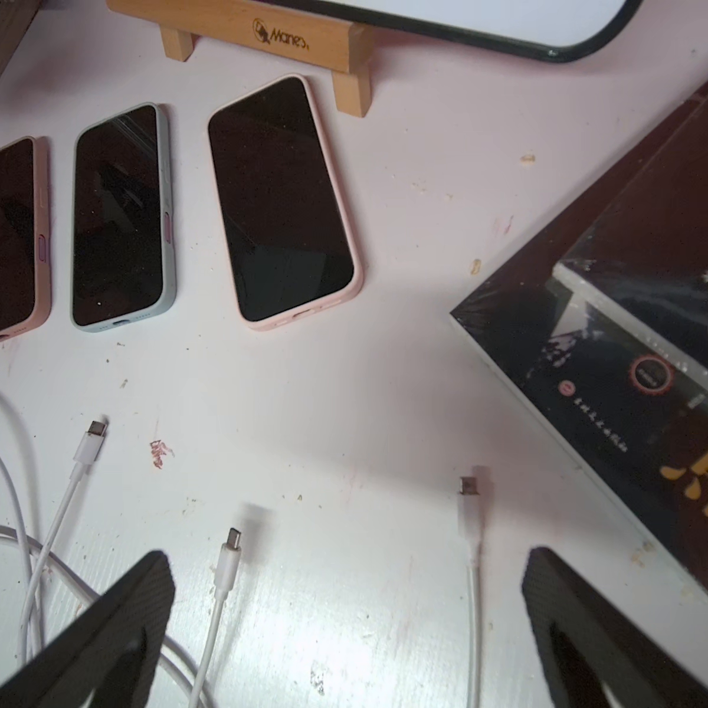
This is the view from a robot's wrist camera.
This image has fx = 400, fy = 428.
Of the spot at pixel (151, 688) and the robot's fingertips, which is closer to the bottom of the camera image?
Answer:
the spot at pixel (151, 688)
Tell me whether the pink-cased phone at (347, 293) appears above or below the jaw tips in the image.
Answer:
above
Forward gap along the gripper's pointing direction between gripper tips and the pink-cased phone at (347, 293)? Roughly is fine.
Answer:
14 centimetres
